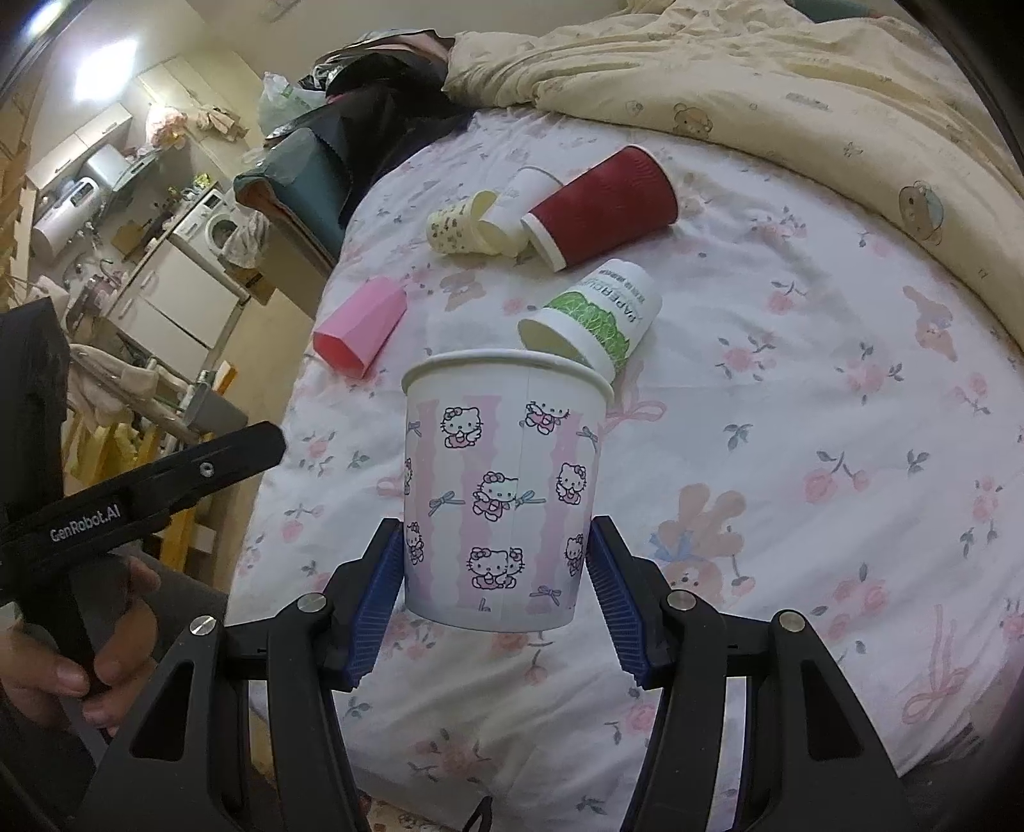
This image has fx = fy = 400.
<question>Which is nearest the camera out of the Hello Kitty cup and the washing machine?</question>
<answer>the Hello Kitty cup</answer>
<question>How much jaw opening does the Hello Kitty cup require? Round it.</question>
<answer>~5 centimeters</answer>
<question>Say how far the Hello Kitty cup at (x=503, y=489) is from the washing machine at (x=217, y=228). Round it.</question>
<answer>~307 centimeters</answer>
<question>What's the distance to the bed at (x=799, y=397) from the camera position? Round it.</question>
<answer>~19 centimeters</answer>
